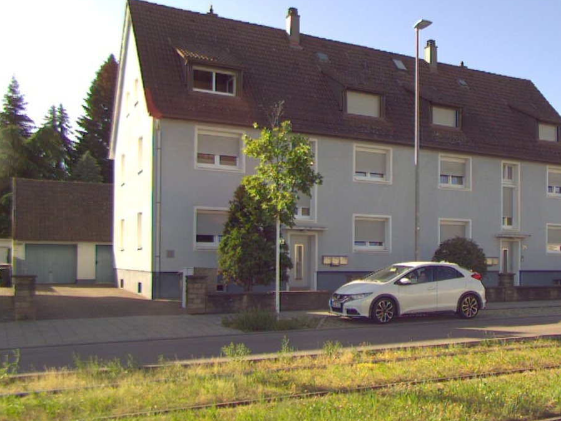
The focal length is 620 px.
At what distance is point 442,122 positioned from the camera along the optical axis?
28.1 meters

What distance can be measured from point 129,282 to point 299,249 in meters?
6.96

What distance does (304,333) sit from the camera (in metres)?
12.1

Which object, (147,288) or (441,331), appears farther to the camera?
(147,288)

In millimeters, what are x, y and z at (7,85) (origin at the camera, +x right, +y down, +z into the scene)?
(-28134, -12478, 70586)

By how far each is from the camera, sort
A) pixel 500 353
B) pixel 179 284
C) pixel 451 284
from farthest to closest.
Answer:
pixel 179 284 → pixel 451 284 → pixel 500 353

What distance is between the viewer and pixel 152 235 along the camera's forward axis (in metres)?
22.3

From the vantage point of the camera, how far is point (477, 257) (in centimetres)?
2303

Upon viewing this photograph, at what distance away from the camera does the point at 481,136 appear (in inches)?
1113

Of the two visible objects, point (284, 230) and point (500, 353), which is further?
point (284, 230)

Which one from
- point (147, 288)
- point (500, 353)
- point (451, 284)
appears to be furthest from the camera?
point (147, 288)

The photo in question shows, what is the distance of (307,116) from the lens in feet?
81.6

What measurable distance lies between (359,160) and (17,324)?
15.5m

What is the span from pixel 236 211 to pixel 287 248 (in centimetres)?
457

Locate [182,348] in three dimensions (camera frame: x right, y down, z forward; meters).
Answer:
(-1.56, 2.18, 10.33)

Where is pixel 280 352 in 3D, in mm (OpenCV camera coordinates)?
(17, 1943, 8759)

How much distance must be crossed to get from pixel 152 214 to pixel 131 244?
3597mm

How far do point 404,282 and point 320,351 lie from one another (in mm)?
6491

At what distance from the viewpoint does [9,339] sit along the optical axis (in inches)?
473

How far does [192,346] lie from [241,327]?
2.94 m

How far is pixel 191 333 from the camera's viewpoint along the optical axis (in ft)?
41.7

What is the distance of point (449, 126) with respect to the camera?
92.3 ft

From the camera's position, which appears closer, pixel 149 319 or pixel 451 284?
pixel 149 319
